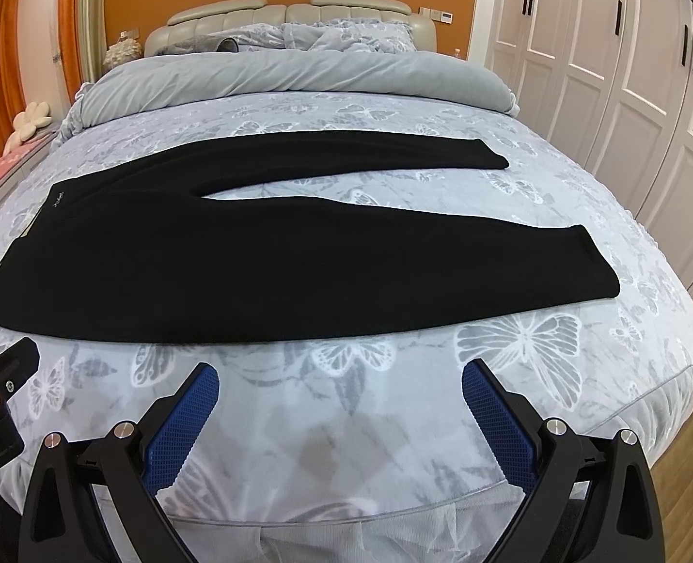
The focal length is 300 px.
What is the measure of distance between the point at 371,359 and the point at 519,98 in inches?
83.58

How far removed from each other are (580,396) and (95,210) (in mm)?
592

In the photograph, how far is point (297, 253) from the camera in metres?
0.274

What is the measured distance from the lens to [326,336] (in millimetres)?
225

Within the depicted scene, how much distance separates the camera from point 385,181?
397mm

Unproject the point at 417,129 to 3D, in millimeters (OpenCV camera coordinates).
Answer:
(156, -329, 580)

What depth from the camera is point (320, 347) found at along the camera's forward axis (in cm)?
22.0

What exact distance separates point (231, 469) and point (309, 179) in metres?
0.352

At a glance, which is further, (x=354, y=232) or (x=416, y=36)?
(x=416, y=36)

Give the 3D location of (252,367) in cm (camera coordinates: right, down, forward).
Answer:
(-6.8, 6.2, 20.4)

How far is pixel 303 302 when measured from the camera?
0.787 ft

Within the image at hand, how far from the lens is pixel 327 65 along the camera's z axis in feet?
2.520

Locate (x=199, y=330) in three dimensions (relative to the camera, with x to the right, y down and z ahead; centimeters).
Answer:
(-11.5, 3.9, 21.4)

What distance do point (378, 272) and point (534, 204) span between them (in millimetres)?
323

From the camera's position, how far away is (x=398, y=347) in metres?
0.223

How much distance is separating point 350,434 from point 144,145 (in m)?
0.700

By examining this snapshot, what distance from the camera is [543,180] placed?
475mm

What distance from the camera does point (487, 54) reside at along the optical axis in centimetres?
165.0

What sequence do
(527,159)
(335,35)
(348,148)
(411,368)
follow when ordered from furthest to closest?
(335,35), (527,159), (348,148), (411,368)

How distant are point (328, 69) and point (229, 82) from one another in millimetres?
326

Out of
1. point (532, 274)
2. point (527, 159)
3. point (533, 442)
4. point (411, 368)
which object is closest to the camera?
point (533, 442)

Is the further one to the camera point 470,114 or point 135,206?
point 470,114
